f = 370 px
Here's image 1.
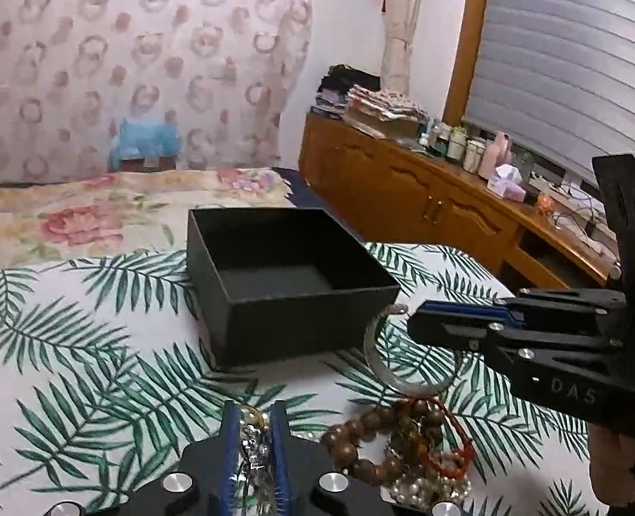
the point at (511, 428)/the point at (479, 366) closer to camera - the point at (511, 428)
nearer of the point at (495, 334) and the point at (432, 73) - the point at (495, 334)
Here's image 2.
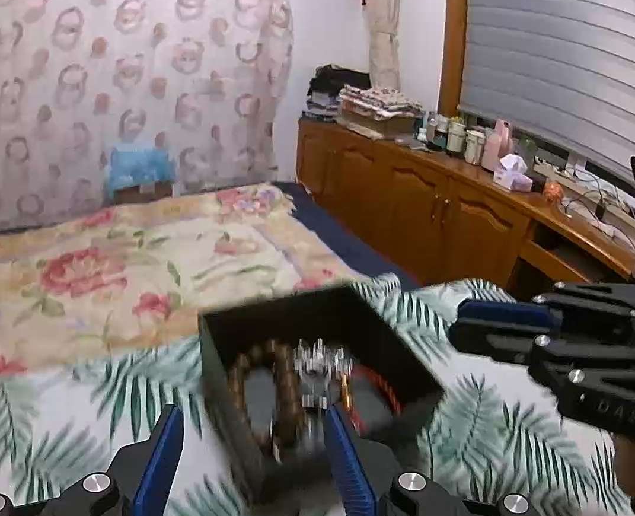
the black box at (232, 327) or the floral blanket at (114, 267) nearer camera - the black box
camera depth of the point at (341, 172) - 1964 millimetres
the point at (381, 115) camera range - 1621 millimetres
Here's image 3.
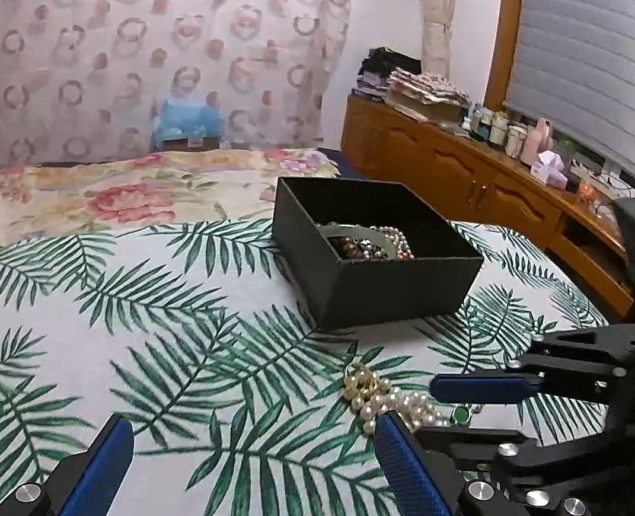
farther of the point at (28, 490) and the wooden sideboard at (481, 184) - the wooden sideboard at (481, 184)
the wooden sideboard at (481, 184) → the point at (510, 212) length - 186 millimetres
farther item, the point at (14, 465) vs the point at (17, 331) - the point at (17, 331)
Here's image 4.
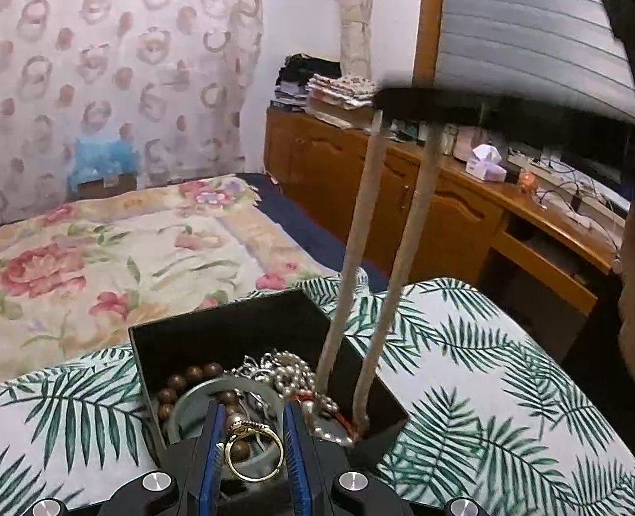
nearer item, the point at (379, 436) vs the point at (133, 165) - the point at (379, 436)
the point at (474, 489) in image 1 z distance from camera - 186 millimetres
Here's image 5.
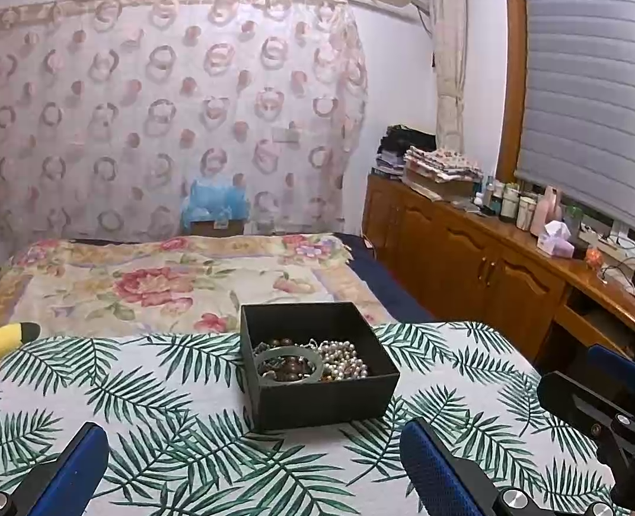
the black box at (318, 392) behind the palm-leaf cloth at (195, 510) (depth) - 79 millimetres
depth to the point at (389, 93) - 2218 millimetres
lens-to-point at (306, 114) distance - 2087 millimetres
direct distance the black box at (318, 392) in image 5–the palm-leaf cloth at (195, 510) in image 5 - 137 millimetres
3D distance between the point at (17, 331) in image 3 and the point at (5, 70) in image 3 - 2001 millimetres
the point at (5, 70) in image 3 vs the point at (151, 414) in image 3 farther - the point at (5, 70) in image 3
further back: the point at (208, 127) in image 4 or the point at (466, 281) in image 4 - the point at (208, 127) in image 4
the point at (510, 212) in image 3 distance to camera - 1309 millimetres
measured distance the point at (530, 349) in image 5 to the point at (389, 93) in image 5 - 1753 millimetres
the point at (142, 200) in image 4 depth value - 1174 millimetres
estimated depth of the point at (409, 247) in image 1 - 468 millimetres
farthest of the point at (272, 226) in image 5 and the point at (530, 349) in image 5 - the point at (272, 226) in image 5
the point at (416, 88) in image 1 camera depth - 1992 millimetres
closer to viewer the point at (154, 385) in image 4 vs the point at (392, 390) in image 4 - the point at (154, 385) in image 4
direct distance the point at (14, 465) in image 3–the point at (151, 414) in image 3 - 82 millimetres
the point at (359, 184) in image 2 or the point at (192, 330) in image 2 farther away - the point at (359, 184) in image 2
